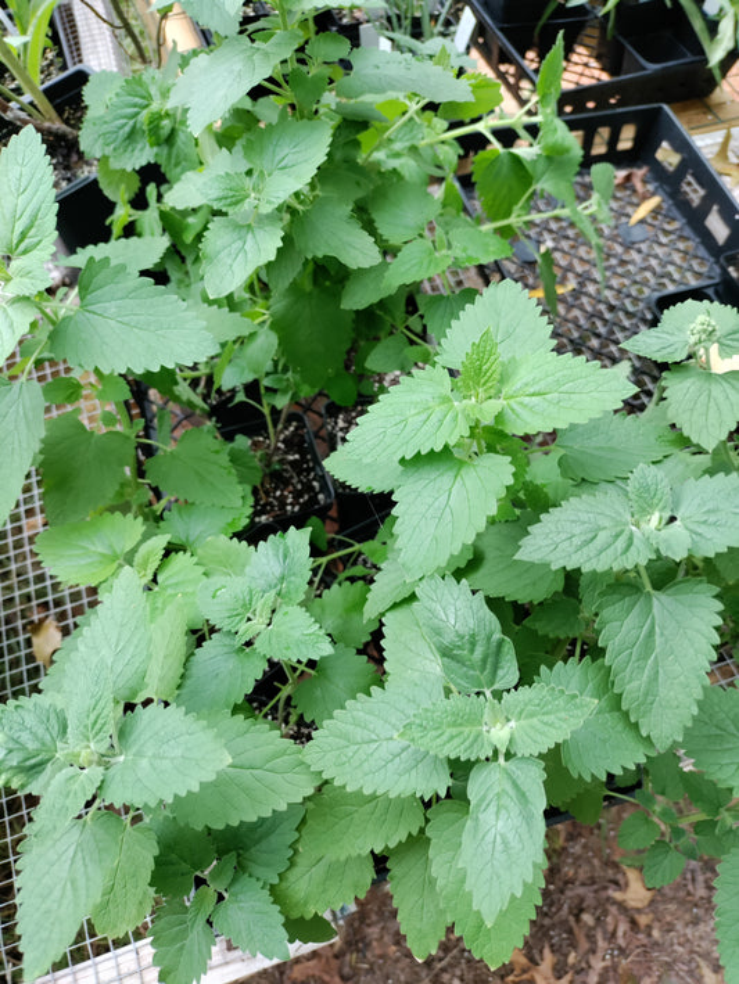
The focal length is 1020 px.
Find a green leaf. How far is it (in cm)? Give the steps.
Position in the image: (502, 832)
Edges: (488, 923), (513, 758)
Apparent span = sqrt((513 - 488)**2 + (923 - 758)**2) = 167 px
Physical span ~ 6.5 cm
Depth = focal length * physical span / apparent span = 1020 * 6.5 / 167 = 39.7 cm
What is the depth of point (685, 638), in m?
0.426
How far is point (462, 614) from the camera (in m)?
0.431
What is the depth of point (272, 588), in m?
0.497
